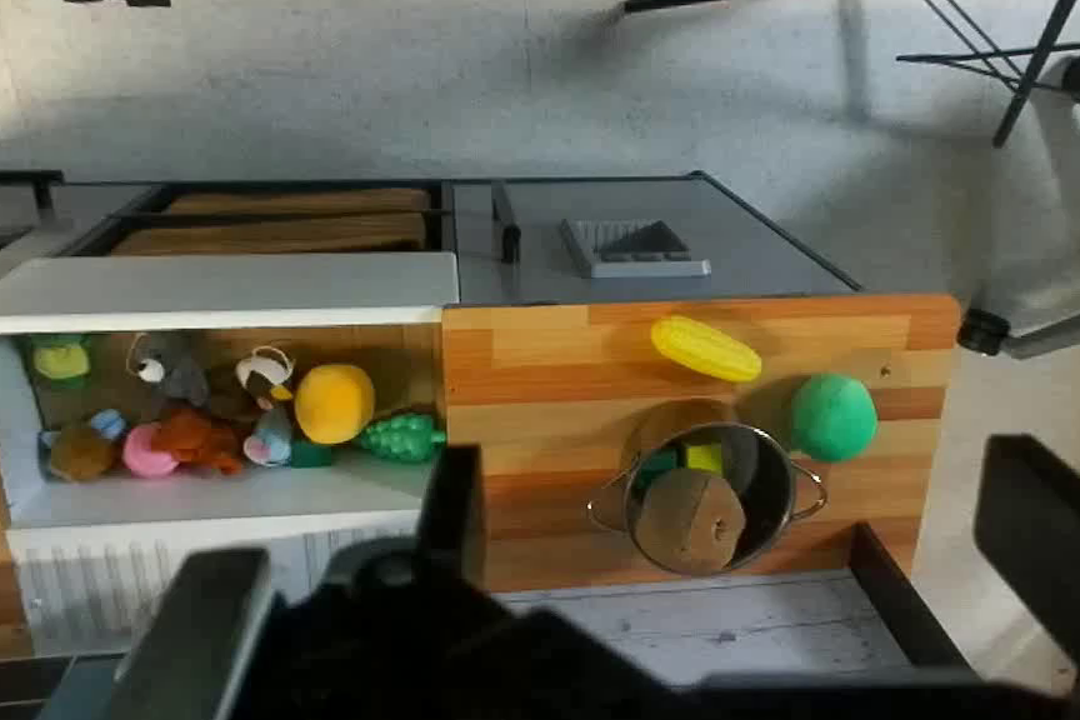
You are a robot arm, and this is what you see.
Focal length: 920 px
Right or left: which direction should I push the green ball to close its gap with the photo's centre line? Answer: left
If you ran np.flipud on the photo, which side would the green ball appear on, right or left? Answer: right
